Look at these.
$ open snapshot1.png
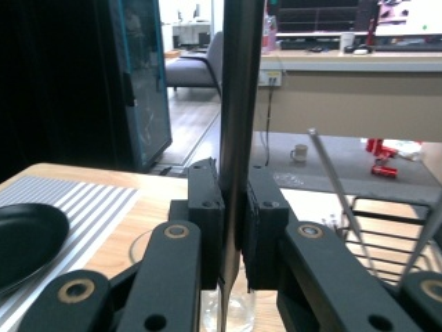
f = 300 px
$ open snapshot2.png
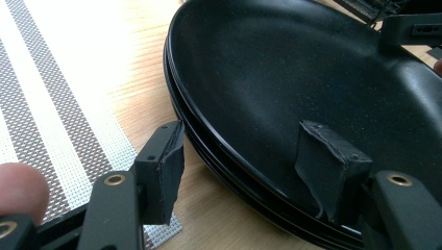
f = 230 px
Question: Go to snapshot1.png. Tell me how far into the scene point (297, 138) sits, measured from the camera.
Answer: About 247 cm

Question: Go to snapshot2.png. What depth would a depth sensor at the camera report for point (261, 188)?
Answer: About 8 cm

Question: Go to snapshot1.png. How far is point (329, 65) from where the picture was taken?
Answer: About 150 cm

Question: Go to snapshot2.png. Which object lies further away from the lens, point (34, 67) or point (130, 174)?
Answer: Point (34, 67)

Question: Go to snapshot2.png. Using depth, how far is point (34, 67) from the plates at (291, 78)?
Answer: About 17 cm

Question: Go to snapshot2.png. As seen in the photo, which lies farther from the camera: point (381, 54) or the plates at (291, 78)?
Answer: Point (381, 54)

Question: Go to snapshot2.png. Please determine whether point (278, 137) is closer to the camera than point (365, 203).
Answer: No

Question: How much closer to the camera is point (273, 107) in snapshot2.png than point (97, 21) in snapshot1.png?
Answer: 114 cm

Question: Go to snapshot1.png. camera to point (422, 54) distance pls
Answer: About 151 cm

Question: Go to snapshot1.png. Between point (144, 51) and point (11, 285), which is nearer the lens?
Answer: Point (11, 285)

